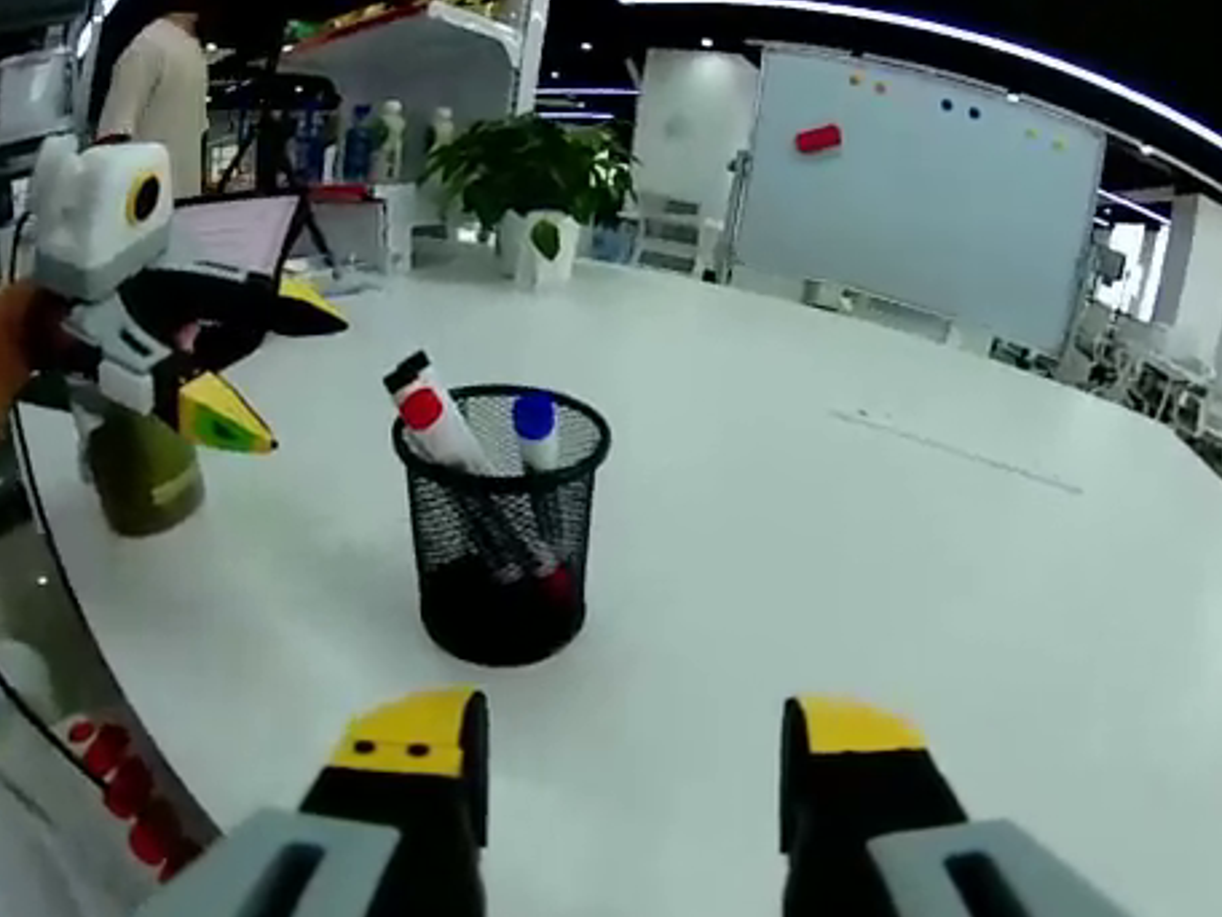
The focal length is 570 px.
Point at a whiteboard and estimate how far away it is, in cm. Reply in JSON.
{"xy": [949, 207], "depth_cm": 111.3}
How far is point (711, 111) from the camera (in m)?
4.63
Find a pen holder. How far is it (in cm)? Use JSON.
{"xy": [497, 537], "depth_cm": 20.0}
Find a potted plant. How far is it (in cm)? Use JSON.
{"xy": [526, 175], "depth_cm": 84.2}
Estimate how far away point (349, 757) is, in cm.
7.0
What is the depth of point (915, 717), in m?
0.22
